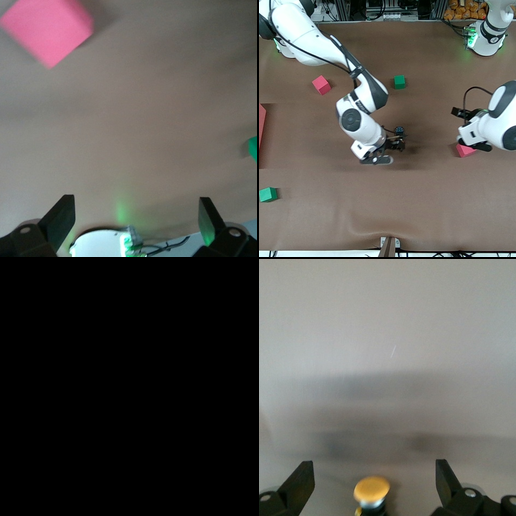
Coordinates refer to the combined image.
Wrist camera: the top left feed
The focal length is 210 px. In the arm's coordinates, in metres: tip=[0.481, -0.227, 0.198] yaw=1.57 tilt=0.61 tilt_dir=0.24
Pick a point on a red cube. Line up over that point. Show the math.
Red cube: at (45, 29)
Where the gripper would land: (120, 86)
Error right in the picture ≈ -0.065 m
Error up in the picture ≈ 0.101 m
Picture right, in the arm's axes = (cos(yaw), sin(yaw)) = (cos(1.57), sin(1.57)) = (0.001, 1.000)
Picture up, in the arm's axes = (-sin(yaw), cos(yaw)) = (-1.000, 0.001)
Move = error right × picture right + error up × picture up = -0.065 × (0.001, 1.000) + 0.101 × (-1.000, 0.001) = (-0.101, -0.065) m
Target = tip + move = (0.481, -0.227) + (-0.101, -0.065) = (0.380, -0.292) m
Distance to move = √((-0.101)² + (-0.065)²) = 0.120 m
Lined up to begin with (within 0.02 m)? 0.120 ≥ 0.02, so no
